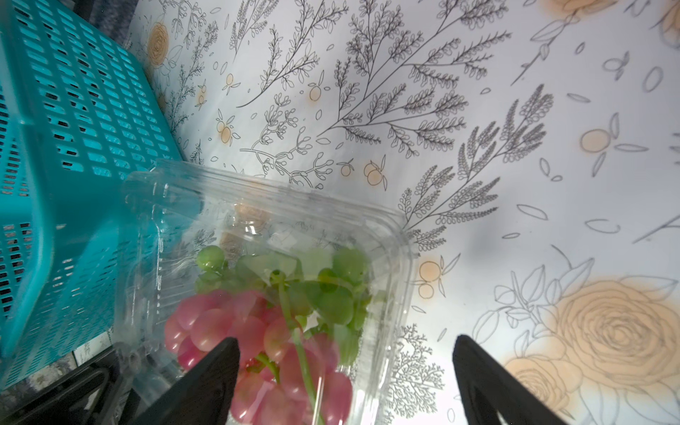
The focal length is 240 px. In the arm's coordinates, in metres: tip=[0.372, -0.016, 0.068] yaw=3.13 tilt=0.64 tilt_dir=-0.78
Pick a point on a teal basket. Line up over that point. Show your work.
Teal basket: pixel (83, 127)
Where the gripper would land: (388, 301)
Gap right in the image ≈ -0.187 m
Gap up in the image ≈ 0.102 m
Image right, in the arm's axes = (cos(yaw), sin(yaw)) = (cos(3.13), sin(3.13)) = (-1.000, 0.012)
Image up, in the arm's axes = (-sin(yaw), cos(yaw)) = (-0.012, -1.000)
Move = gap right × image right + gap up × image up = -0.187 × (-1.000, 0.012) + 0.102 × (-0.012, -1.000) = (0.186, -0.104) m
Goal = tip + move = (0.372, -0.016) + (0.186, -0.104) = (0.558, -0.120) m
Length of the move = √(0.186² + (-0.104)²) = 0.213 m
Lined up to begin with (within 0.02 m)? 0.213 ≥ 0.02, so no
